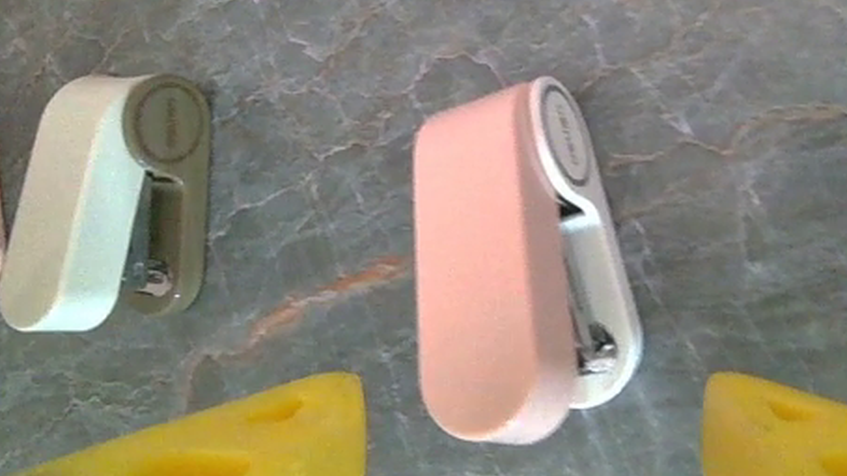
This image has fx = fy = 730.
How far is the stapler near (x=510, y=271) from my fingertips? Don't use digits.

three centimetres

